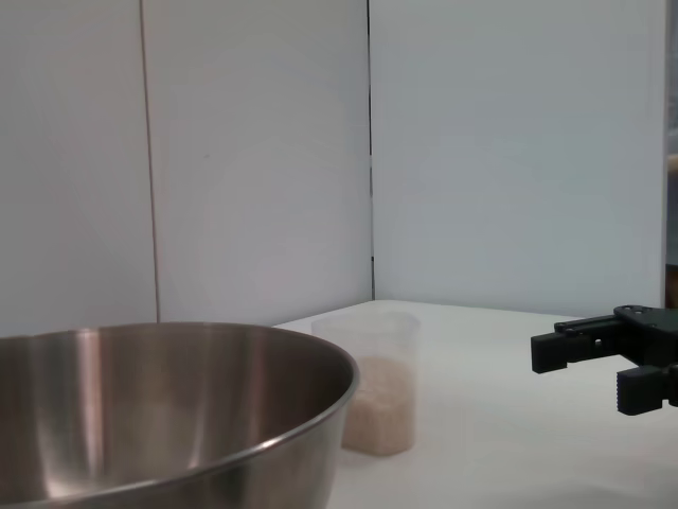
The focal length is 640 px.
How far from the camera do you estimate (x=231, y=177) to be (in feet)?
2.44

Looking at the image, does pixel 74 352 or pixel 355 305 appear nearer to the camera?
pixel 74 352

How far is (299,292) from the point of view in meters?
0.84

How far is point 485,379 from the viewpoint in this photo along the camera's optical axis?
1.808 ft

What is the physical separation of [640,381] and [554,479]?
103 millimetres

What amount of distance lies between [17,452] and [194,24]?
0.52 m

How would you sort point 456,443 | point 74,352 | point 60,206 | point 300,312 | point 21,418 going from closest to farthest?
1. point 21,418
2. point 74,352
3. point 456,443
4. point 60,206
5. point 300,312

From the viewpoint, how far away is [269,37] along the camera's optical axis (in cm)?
78.5

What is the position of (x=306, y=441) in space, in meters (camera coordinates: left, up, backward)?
(0.008, -0.057, -0.200)

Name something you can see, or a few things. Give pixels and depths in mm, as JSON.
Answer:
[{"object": "bowl", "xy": [160, 415], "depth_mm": 370}, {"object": "cup", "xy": [376, 383], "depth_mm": 382}]

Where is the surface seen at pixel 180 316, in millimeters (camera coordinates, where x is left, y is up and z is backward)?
(162, -64, -694)

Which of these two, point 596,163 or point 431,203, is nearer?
point 596,163

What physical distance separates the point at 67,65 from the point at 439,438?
454mm

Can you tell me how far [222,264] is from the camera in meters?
0.74

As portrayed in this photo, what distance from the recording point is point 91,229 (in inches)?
24.04

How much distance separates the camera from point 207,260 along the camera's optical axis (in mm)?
720

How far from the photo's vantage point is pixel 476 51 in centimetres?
83.8

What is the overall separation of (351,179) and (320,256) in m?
0.13
